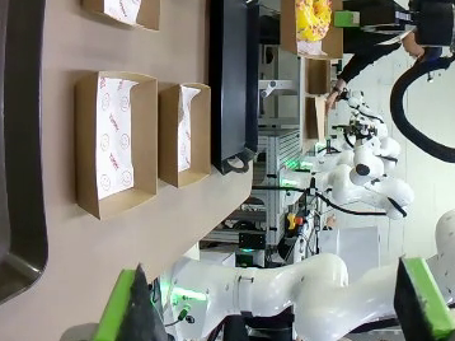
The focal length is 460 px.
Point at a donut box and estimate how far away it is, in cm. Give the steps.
Location: (116, 102)
Edge pixels: (116, 71), (116, 214)
Size in pixels = 214 − 71 = 143 px
True size ≈ 15.5 cm
Depth = focal length × true size ÷ size in pixels = 460 × 15.5 ÷ 143 = 49.9 cm
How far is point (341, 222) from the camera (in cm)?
279.3
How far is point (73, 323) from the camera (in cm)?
39.9
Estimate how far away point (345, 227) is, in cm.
277.3
